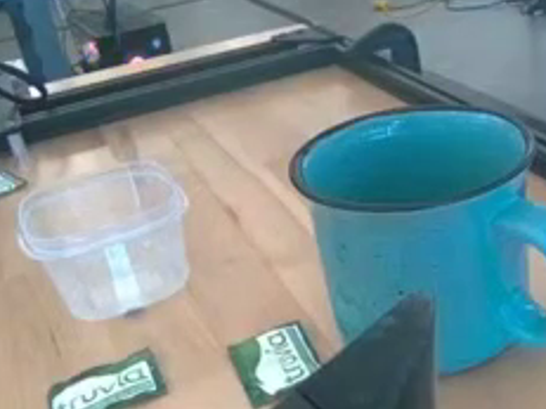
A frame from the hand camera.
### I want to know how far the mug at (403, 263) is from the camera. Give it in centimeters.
I'd estimate 32.4 cm.

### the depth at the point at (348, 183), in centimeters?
38.6 cm, roughly.

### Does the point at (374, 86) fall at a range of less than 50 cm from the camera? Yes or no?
no

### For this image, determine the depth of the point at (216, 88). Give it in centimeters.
Close to 80.0 cm.

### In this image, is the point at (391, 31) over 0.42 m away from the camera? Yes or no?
yes

